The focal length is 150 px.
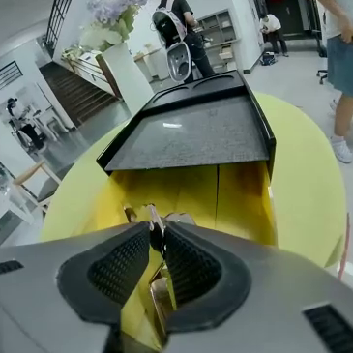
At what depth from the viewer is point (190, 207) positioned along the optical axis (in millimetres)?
173

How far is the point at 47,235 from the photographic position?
0.746 feet

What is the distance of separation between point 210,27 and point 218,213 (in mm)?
3455

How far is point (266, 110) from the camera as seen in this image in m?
0.257

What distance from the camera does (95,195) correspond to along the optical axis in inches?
10.54

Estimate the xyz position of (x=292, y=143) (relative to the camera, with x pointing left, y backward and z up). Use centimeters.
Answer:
(-17.2, -18.7, 4.2)

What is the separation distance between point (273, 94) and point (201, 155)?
2.316 meters

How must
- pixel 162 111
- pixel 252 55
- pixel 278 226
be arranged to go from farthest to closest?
pixel 252 55 → pixel 162 111 → pixel 278 226

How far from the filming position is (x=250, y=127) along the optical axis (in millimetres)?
143

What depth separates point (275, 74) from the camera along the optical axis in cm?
205.9

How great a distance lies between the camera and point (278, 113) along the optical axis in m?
0.239

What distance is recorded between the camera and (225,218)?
0.150 meters

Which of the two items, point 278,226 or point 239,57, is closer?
point 278,226

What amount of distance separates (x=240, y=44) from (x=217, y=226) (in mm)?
3278

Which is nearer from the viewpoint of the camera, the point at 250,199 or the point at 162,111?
the point at 250,199

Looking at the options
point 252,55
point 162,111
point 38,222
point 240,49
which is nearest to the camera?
point 162,111

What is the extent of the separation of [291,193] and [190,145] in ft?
0.415

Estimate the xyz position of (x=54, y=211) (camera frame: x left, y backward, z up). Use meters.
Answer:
(0.278, -0.276, -0.093)

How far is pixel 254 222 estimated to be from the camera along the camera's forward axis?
0.447 feet

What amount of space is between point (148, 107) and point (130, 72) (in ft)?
0.540

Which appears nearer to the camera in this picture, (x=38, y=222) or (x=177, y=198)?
(x=177, y=198)

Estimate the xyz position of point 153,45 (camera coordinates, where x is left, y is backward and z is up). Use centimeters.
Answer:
(52.0, -285.2, 335.4)
